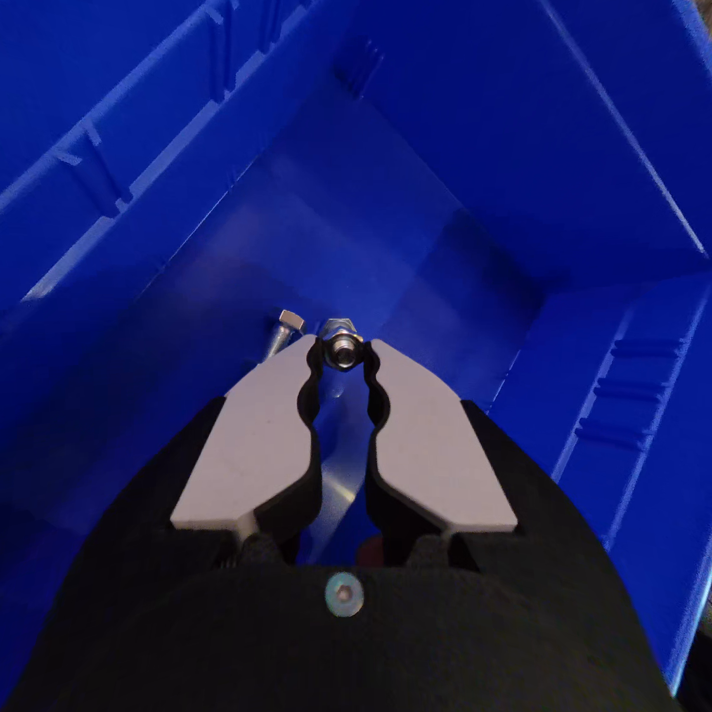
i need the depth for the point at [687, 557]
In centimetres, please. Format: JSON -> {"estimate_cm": 11.3}
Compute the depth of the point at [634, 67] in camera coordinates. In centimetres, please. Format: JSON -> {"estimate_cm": 12.0}
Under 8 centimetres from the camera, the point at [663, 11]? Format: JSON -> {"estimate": false}
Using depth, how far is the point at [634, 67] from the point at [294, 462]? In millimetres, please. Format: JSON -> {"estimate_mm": 171}
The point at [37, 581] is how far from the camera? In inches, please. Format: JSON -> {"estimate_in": 4.6}
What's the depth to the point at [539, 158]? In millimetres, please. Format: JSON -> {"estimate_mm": 158}
